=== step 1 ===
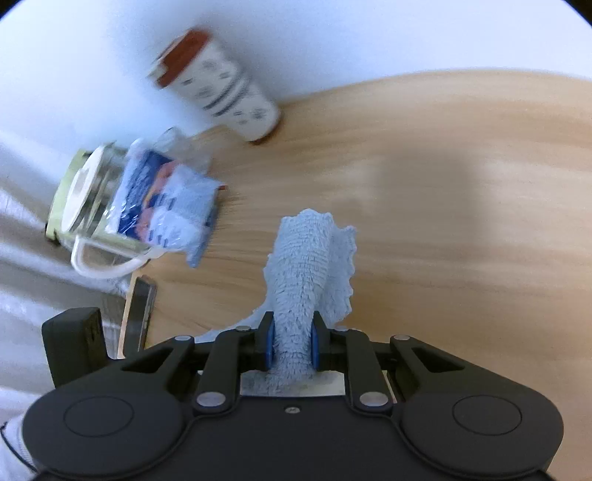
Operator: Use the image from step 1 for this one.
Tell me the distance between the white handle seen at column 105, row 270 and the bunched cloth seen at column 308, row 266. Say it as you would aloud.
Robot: Forty-six centimetres.
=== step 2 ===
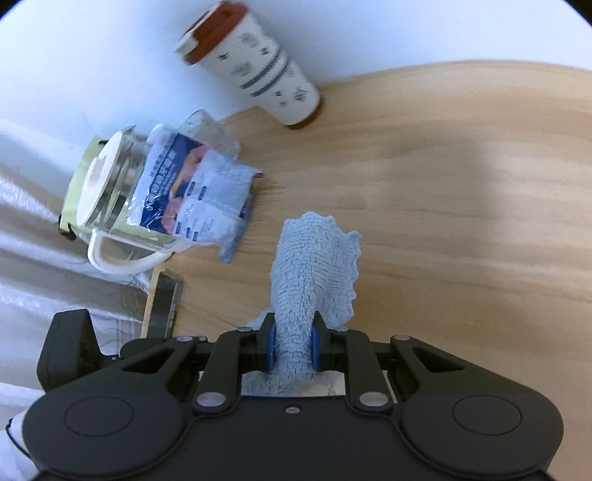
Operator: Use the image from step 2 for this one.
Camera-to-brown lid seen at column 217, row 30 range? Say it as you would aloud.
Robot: Nineteen centimetres.
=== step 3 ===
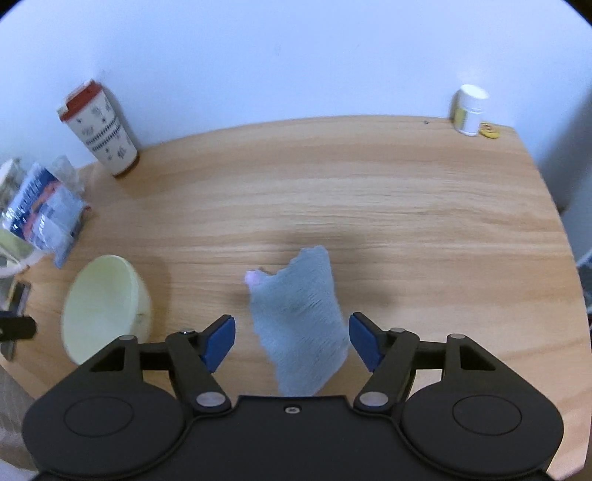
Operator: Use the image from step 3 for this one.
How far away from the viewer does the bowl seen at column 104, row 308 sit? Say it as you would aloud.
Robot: Twenty-five centimetres.
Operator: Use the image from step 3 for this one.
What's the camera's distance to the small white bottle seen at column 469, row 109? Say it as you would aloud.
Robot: Twenty-eight centimetres.
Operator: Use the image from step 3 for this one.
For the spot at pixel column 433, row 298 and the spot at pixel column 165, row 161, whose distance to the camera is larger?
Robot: The spot at pixel column 165, row 161.
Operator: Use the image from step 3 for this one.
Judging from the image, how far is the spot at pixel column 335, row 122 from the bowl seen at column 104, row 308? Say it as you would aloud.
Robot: Thirty-nine centimetres.
